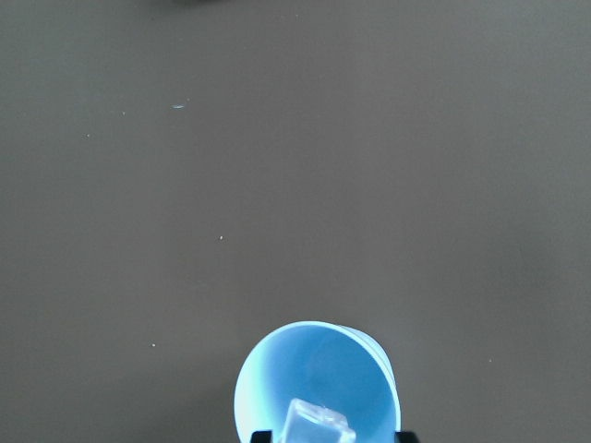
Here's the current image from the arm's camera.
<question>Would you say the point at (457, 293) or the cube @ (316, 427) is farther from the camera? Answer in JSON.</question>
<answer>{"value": "point at (457, 293)"}</answer>
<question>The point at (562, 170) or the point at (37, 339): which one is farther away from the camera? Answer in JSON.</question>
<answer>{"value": "point at (37, 339)"}</answer>
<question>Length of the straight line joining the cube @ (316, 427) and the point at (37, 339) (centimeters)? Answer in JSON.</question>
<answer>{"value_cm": 28.2}</answer>
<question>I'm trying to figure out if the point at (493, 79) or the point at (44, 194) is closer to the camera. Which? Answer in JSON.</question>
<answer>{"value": "point at (493, 79)"}</answer>
